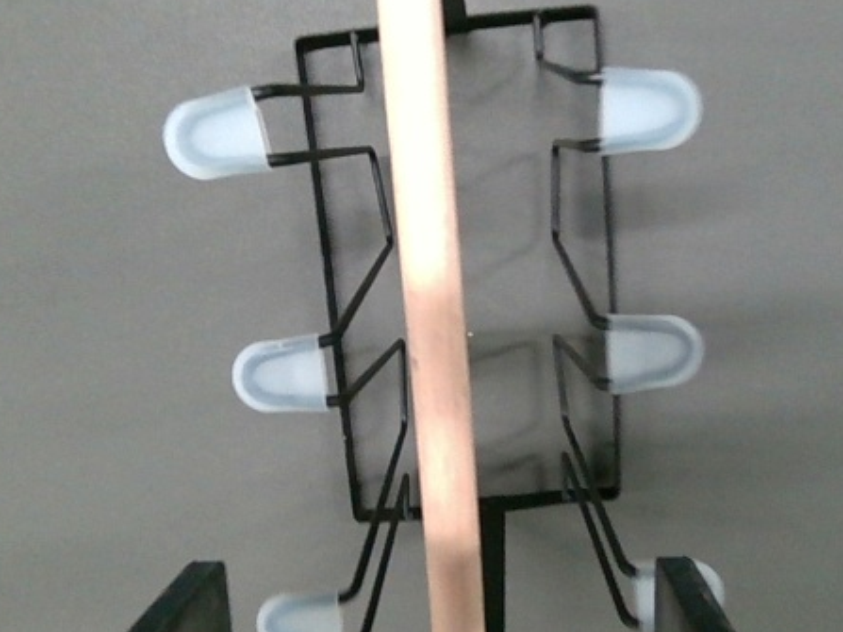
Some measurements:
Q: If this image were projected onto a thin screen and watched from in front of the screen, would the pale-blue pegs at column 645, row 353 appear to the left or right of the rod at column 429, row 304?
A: right
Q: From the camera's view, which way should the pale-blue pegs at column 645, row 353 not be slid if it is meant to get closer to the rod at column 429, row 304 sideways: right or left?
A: right
